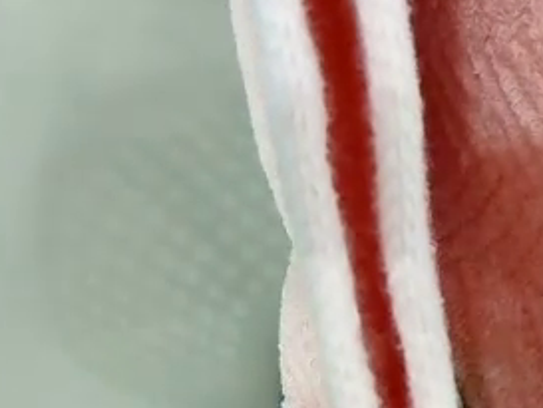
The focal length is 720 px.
What's the range from the camera to point 2,261 (m)? Tell me briefly.
Point 2,261 sits about 0.537 metres away.
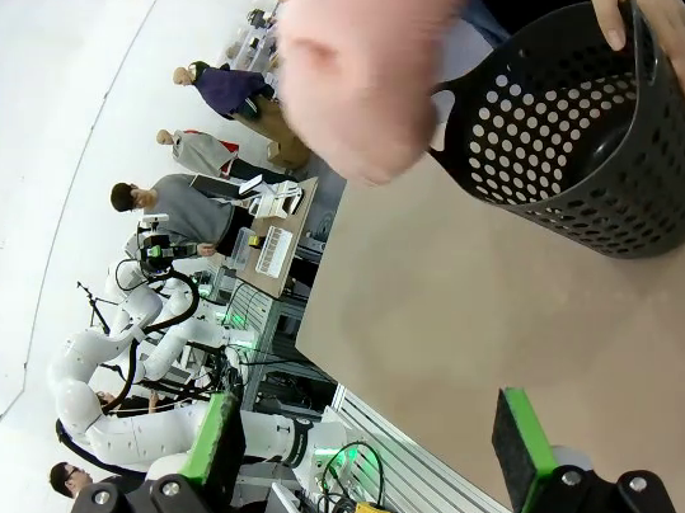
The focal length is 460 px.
What's the range from the camera to point 189,332 (m)? Tell me briefly.
Point 189,332 sits about 2.170 metres away.
